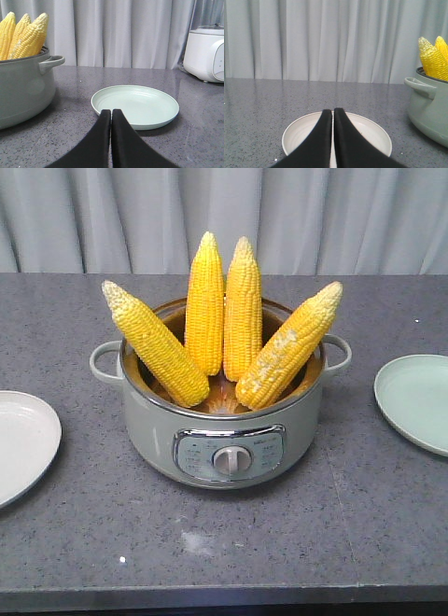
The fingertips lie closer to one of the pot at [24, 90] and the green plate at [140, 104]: the pot.
